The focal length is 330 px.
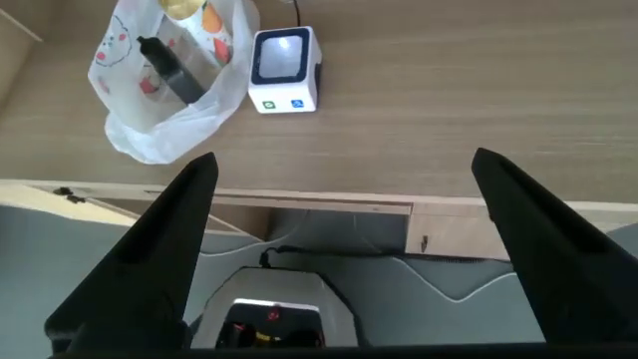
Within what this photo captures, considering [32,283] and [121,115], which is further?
[32,283]

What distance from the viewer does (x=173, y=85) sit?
48.0 cm

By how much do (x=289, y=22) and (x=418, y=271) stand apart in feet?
2.926

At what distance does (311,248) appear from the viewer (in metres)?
1.099

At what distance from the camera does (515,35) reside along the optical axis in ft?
1.566

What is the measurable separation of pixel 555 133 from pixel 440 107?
146 mm

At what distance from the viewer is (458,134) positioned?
1.430 ft

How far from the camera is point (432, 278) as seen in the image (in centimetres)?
109.2

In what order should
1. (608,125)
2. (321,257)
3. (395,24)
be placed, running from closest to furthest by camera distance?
(608,125), (395,24), (321,257)

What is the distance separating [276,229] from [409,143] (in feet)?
2.596

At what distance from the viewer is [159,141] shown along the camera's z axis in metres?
0.474

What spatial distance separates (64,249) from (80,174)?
111.8 cm

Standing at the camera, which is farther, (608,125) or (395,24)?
(395,24)

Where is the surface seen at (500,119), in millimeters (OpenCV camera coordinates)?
(246, -79, 432)

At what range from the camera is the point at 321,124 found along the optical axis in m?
0.483

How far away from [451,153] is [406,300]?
2.596 ft

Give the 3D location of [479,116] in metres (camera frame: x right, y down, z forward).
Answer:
(0.222, -0.084, 0.440)

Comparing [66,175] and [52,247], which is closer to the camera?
[66,175]

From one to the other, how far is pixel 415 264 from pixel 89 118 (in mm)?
1005

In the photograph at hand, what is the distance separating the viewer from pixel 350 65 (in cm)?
51.4

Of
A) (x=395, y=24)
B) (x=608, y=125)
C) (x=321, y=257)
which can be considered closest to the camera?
(x=608, y=125)

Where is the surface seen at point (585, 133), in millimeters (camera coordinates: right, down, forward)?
(339, -57, 405)

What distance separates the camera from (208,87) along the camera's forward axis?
0.540 metres
